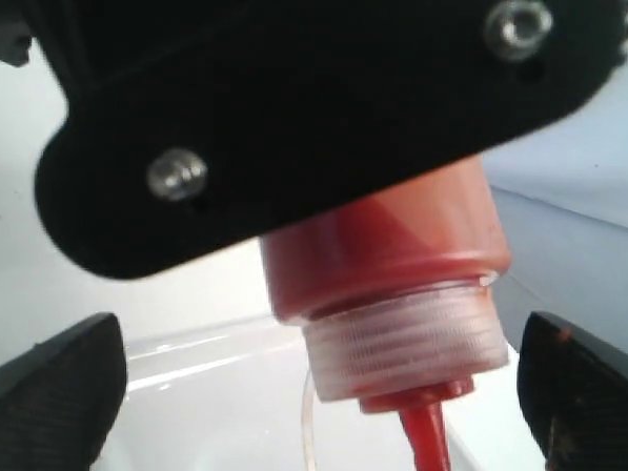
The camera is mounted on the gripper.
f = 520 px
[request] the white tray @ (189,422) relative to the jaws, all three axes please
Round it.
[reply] Left: 6 cm, down: 11 cm and forward: 12 cm.
